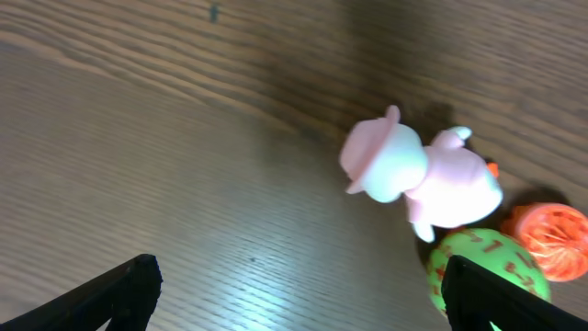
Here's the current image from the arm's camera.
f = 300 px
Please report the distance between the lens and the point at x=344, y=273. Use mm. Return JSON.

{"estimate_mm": 228}

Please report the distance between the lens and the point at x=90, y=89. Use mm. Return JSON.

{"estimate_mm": 239}

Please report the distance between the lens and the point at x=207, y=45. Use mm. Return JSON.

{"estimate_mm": 236}

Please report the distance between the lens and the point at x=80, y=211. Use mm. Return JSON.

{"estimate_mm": 236}

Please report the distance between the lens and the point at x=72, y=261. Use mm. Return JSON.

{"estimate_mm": 235}

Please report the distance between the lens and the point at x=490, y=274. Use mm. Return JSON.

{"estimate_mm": 78}

